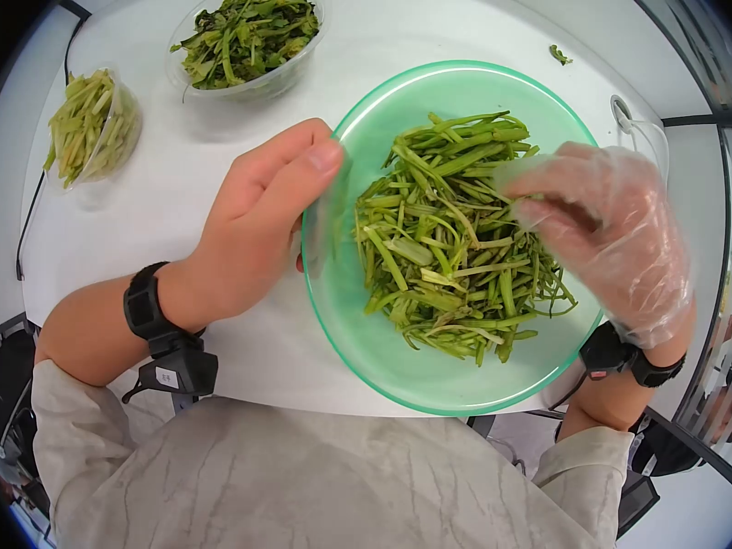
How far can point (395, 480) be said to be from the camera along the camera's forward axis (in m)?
0.208

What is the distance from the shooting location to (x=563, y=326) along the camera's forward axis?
0.645ft

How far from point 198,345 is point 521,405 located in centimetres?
35.1

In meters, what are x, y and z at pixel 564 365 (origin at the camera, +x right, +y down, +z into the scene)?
(0.162, 0.073, 0.180)

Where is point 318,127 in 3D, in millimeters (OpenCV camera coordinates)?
(-26, -78, 134)

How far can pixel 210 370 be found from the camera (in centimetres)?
16.6

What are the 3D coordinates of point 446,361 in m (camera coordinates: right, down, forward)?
(0.060, 0.066, 0.199)

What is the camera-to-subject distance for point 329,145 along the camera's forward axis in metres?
0.119

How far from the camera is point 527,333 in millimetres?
205

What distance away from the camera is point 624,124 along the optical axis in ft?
0.671

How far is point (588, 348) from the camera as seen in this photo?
0.144 metres

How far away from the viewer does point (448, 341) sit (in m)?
0.205

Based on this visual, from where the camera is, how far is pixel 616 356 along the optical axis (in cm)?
13.0
